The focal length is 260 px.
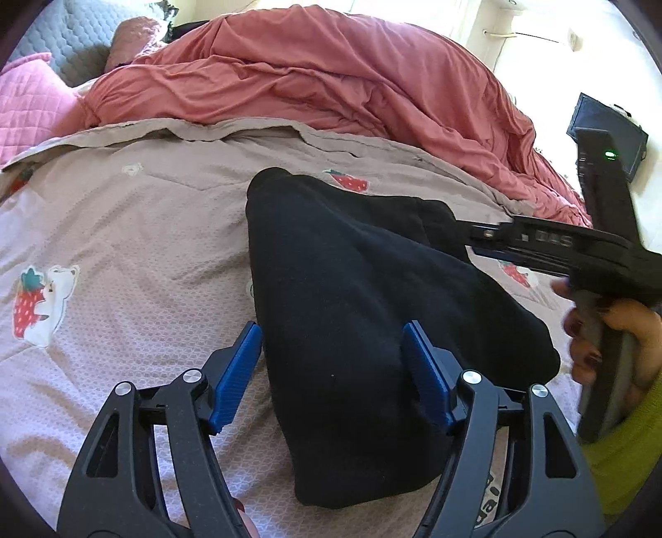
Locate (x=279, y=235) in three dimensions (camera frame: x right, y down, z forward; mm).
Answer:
(-32, -18, 159)

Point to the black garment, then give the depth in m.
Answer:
(352, 298), 0.127 m

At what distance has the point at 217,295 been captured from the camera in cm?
17.2

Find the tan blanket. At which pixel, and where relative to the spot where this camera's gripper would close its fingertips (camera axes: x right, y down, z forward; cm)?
(137, 232), offset (-18.3, -6.5, 5.9)

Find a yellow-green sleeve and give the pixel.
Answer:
(621, 455)

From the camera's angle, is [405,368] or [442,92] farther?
[442,92]

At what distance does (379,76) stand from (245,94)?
0.283 metres

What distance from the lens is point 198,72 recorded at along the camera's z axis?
334 millimetres

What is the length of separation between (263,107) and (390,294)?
44.9cm

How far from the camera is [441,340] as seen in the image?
120 millimetres

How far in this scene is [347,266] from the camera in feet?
0.470

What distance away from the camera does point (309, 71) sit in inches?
15.82

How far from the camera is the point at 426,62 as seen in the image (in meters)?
0.426

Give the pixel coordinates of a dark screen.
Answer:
(624, 137)

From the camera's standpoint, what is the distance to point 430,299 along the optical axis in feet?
0.445

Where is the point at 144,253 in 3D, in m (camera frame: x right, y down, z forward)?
(-0.160, -0.009, 0.177)

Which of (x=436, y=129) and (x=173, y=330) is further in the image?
(x=436, y=129)

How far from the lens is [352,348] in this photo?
0.107 metres

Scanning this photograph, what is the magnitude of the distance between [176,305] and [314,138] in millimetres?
388

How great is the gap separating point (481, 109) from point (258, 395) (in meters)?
0.838

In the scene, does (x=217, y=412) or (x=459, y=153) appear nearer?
(x=217, y=412)
